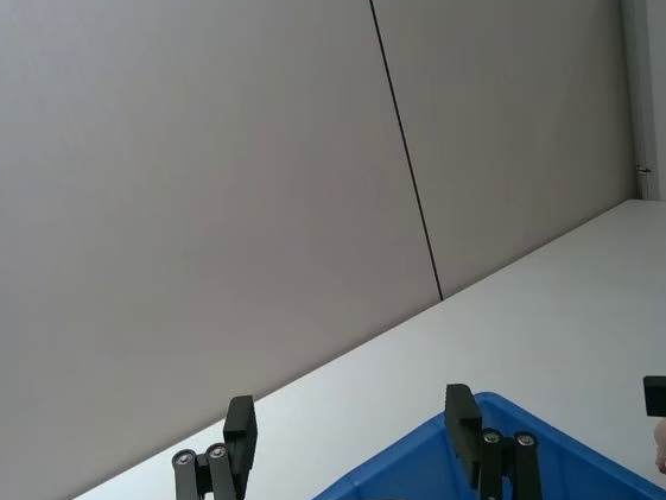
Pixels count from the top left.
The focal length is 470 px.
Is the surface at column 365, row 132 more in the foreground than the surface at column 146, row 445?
No.
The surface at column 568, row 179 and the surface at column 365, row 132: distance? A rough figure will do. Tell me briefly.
Around 37 centimetres.
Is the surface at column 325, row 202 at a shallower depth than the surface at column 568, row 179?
Yes.
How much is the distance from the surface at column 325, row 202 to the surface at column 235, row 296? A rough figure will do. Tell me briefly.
That's roughly 15 centimetres.
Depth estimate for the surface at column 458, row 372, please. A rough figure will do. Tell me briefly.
It's 50 centimetres away.
